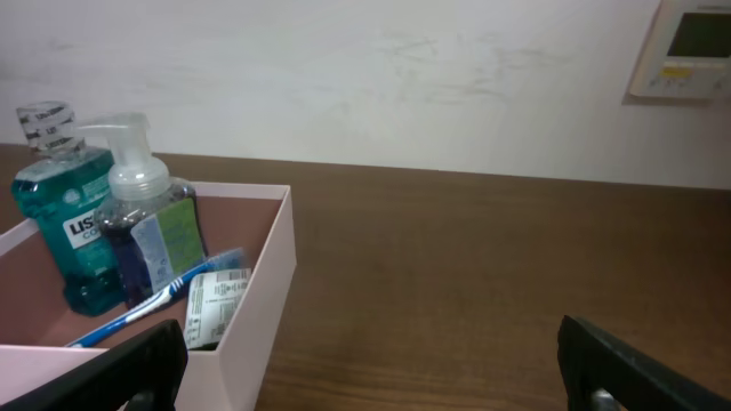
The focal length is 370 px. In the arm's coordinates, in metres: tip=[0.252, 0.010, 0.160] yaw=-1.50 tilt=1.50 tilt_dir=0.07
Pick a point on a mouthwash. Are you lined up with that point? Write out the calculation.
Mouthwash: pixel (57, 228)
Going straight down, the gripper lands: below the picture
Error right in the picture ≈ -0.226 m
Error up in the picture ≈ 0.165 m
Picture right, in the arm's axes = (cos(yaw), sin(yaw)) = (cos(-1.50), sin(-1.50)) = (0.071, -0.997)
Picture up, in the arm's axes = (-sin(yaw), cos(yaw)) = (0.997, 0.071)
Move = error right × picture right + error up × picture up = -0.226 × (0.071, -0.997) + 0.165 × (0.997, 0.071) = (0.148, 0.237) m
Goal = tip + move = (0.252, 0.010) + (0.148, 0.237) = (0.400, 0.247) m
Distance to move = √(0.148² + 0.237²) = 0.279 m
Lined up (within 0.02 m)? 0.279 ≥ 0.02, so no
